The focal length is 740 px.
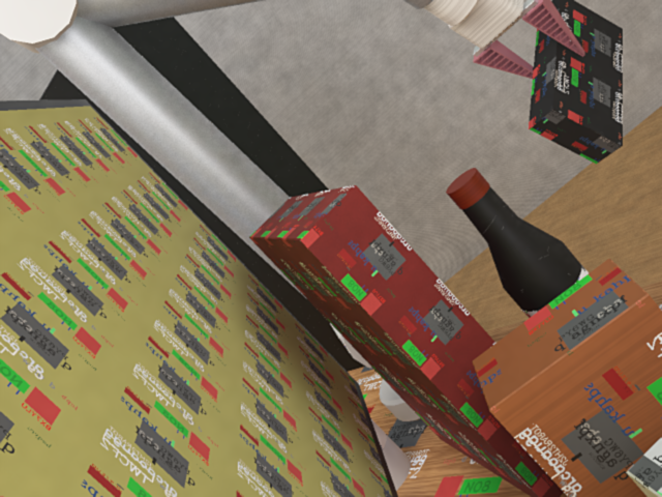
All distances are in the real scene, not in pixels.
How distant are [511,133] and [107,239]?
8.556ft

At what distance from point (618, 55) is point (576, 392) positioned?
59.9 centimetres

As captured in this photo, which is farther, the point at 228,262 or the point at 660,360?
the point at 228,262

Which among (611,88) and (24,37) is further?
(611,88)

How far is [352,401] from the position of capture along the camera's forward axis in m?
0.66

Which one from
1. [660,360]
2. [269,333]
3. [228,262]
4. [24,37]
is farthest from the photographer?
[24,37]

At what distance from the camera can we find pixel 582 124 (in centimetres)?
79.1

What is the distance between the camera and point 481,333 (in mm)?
559

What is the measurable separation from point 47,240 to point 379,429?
501 mm

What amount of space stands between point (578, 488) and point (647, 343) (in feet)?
0.31

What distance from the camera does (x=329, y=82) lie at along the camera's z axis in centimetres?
279.3

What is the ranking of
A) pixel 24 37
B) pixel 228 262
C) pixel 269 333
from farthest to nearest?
pixel 24 37
pixel 228 262
pixel 269 333

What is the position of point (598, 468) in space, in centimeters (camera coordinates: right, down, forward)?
(15.1, 12.4, 41.6)

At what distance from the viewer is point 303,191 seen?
1.63 metres

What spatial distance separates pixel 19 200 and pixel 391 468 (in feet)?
1.70

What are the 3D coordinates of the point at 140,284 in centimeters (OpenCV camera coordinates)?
(-10.6, 2.0, 41.0)

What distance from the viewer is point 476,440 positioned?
59.9 centimetres

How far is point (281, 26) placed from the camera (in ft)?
8.97

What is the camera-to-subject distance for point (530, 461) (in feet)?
1.88

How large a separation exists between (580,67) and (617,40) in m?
0.09

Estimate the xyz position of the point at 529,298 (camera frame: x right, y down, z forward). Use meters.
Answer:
(0.156, 0.040, 0.583)

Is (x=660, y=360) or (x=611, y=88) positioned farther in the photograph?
(x=611, y=88)

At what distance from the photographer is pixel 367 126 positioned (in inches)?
111.82
